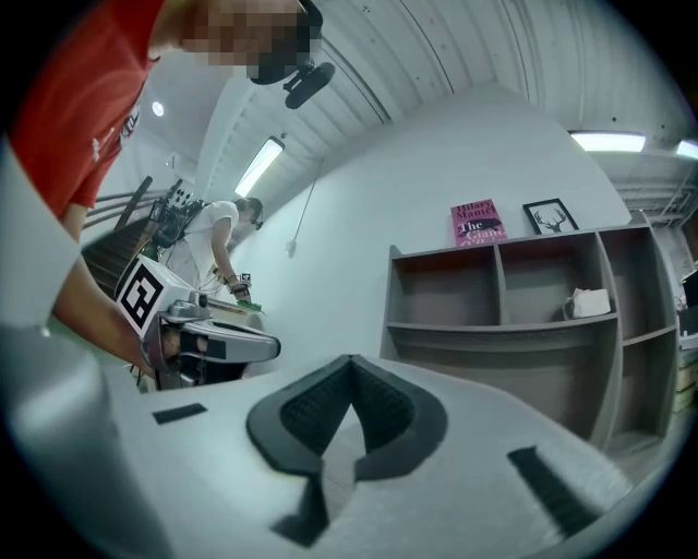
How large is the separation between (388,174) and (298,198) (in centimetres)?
129.4

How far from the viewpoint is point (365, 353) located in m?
0.633

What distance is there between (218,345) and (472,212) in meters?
0.741

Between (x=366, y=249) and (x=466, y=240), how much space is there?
471 millimetres

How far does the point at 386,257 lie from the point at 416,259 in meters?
0.237

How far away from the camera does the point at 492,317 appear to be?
39.5 cm

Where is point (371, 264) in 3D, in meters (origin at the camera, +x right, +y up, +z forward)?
(0.098, 0.055, 0.779)

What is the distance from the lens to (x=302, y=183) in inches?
77.61

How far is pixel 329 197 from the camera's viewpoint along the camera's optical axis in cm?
132.5

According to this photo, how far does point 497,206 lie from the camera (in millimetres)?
474

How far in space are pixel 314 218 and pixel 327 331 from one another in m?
0.958

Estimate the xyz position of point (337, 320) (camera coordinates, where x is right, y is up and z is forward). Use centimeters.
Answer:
(-6.5, -21.6, 79.2)

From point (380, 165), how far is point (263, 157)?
1.391 m

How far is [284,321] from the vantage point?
110.0cm

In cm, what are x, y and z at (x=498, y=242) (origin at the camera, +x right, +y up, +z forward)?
(38.5, 8.7, 33.9)

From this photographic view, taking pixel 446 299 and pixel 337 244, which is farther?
pixel 337 244

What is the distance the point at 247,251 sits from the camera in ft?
8.675

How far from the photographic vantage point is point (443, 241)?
0.582 meters

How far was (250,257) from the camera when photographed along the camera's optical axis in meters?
2.318

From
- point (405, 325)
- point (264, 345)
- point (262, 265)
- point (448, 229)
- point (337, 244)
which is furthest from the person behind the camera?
point (262, 265)

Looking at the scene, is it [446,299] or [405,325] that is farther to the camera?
[446,299]

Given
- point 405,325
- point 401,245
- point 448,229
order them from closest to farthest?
1. point 405,325
2. point 448,229
3. point 401,245

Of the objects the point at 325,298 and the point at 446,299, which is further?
the point at 325,298
